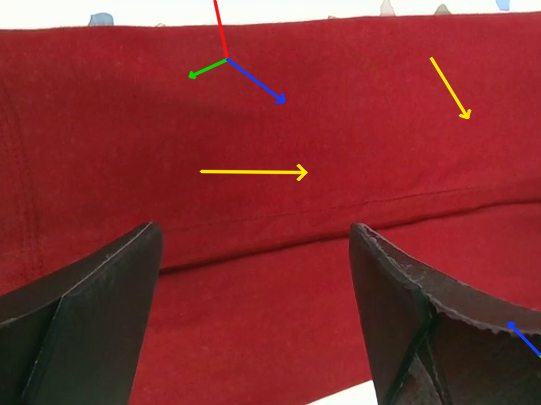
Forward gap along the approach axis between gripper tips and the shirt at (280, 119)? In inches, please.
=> Around 3.3in.
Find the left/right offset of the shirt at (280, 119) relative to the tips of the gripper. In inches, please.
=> Right 0.4in.
